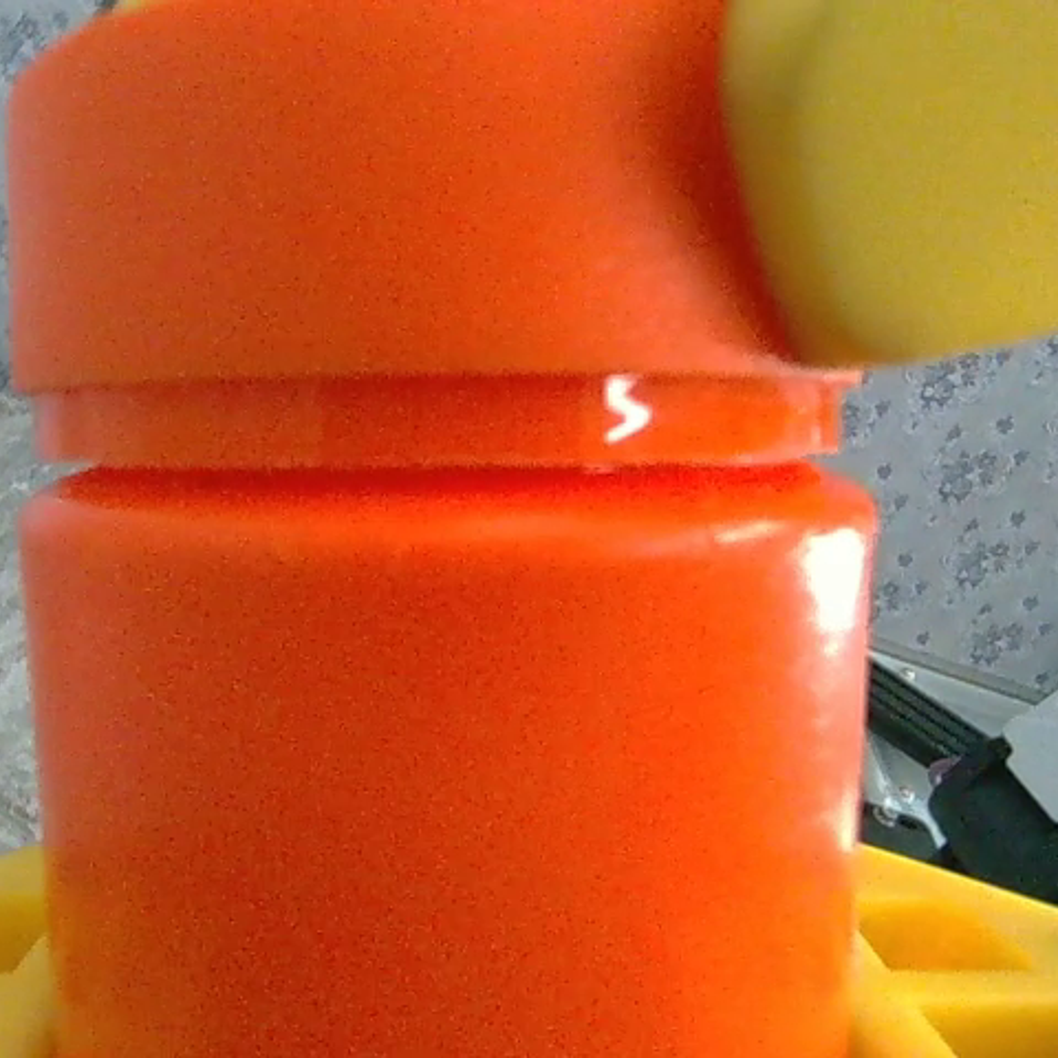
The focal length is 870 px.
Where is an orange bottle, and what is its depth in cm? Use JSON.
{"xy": [444, 596], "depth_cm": 4.5}
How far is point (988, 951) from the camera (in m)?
0.065
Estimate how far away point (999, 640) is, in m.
0.733
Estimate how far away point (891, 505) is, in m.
0.687
